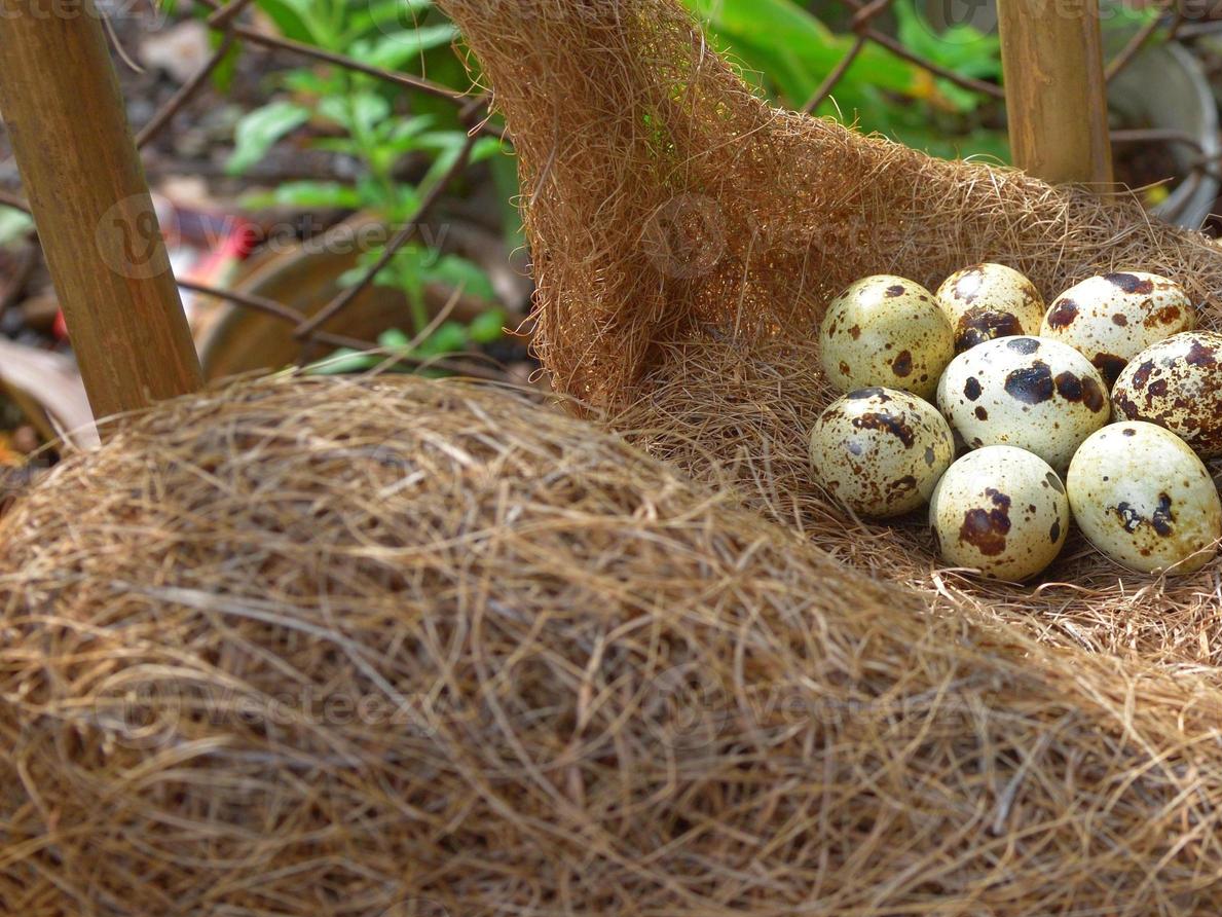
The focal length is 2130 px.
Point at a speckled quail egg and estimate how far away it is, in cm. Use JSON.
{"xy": [1025, 398], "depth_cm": 40.2}
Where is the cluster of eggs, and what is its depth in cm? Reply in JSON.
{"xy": [1035, 417], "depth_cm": 40.2}
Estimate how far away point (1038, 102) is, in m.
0.44
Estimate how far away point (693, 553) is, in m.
0.31
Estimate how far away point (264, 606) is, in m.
0.30
